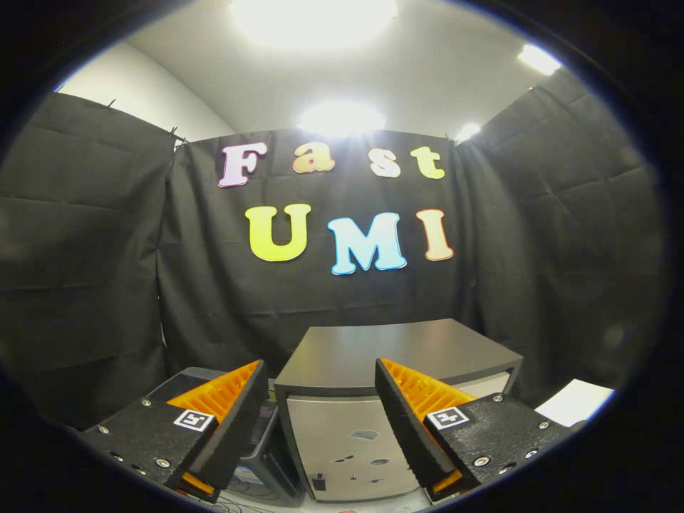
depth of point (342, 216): 113.3cm
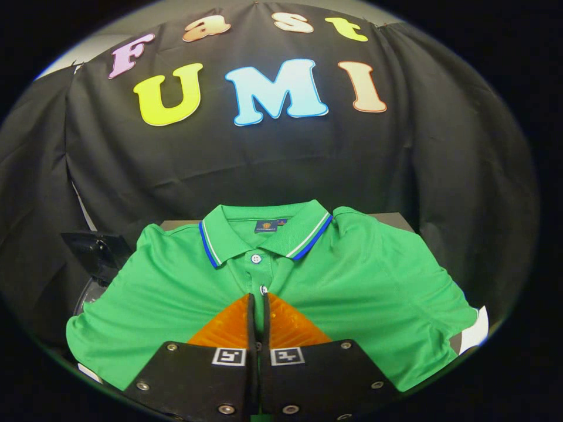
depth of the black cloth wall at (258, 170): 73.3cm
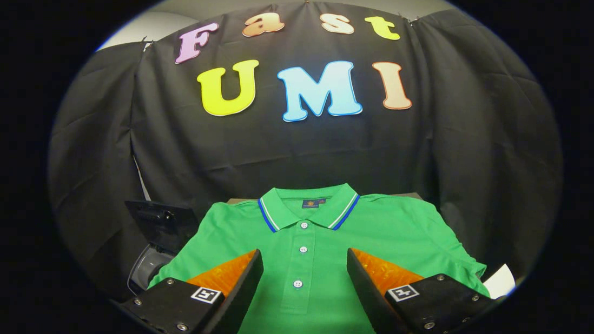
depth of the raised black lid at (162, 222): 34.1cm
